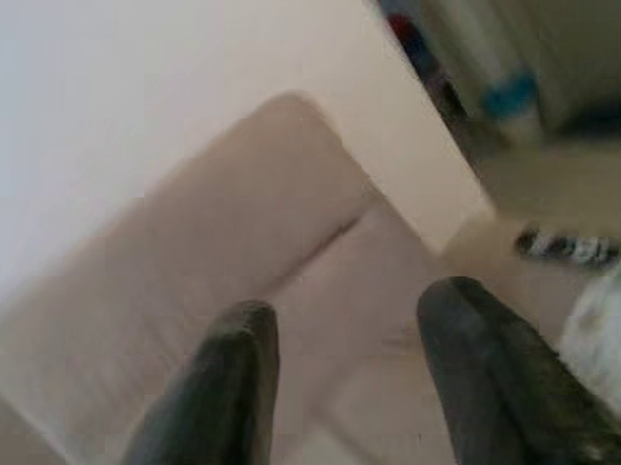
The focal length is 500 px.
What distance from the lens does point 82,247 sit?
1.01 meters

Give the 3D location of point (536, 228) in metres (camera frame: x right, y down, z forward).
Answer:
(0.365, -0.005, 0.806)

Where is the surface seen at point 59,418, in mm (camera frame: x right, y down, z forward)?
(-330, 246, 632)

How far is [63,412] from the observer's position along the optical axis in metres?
0.63

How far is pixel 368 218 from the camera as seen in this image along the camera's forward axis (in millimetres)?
729

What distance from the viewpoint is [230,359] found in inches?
2.76

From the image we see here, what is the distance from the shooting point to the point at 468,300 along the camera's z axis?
0.08 meters

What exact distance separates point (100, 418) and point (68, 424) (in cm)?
4.2

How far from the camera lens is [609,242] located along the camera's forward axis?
66.7 centimetres

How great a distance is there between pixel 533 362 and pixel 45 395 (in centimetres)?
70.9

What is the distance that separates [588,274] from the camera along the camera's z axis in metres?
0.65

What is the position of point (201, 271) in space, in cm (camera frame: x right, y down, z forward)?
(-14.6, 5.4, 66.7)

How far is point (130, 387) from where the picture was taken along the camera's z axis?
643 mm

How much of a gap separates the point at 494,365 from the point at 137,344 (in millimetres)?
644

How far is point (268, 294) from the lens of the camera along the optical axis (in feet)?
2.24
